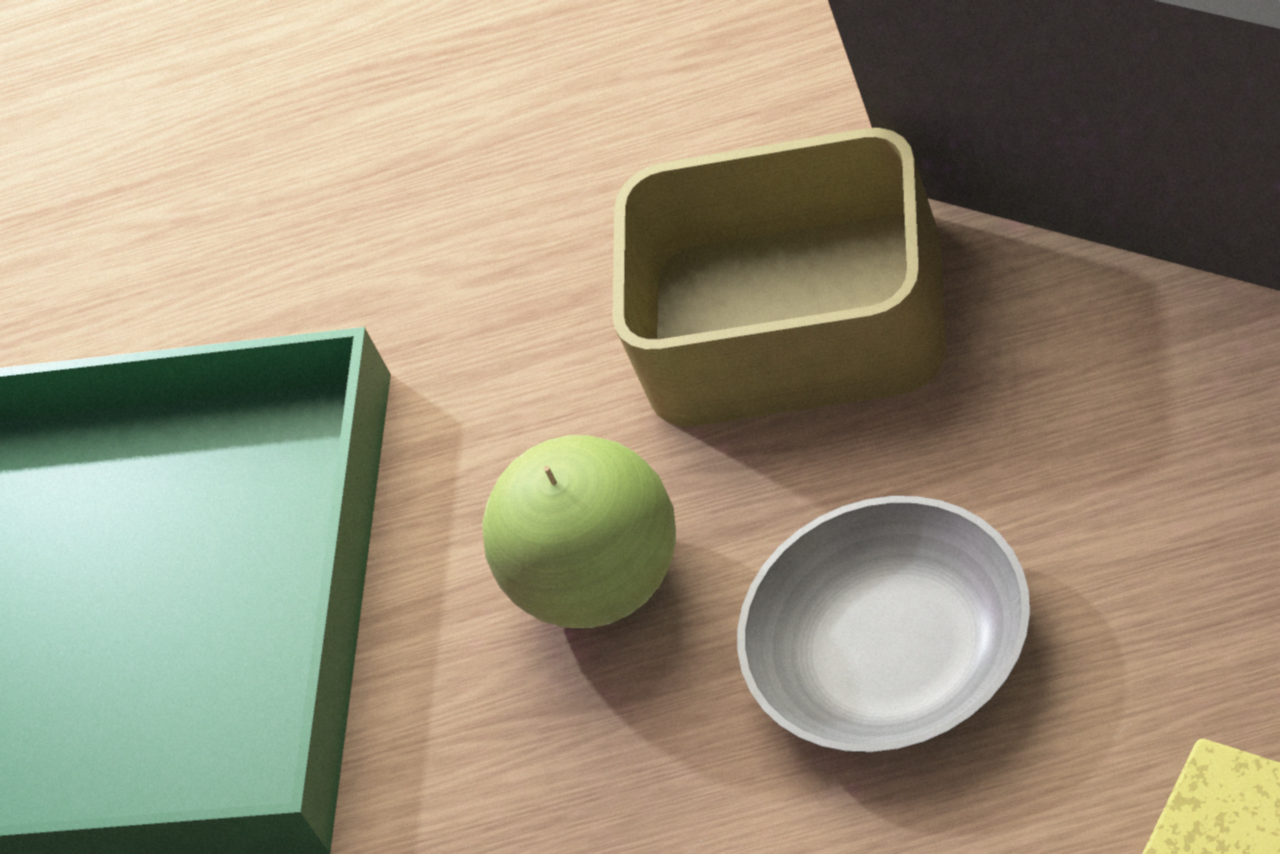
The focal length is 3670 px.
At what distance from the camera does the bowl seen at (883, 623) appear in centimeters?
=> 142
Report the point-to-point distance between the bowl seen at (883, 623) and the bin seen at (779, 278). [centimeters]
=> 18
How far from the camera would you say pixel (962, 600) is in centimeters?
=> 142
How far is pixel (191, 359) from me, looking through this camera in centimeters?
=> 156
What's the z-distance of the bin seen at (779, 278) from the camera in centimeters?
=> 154
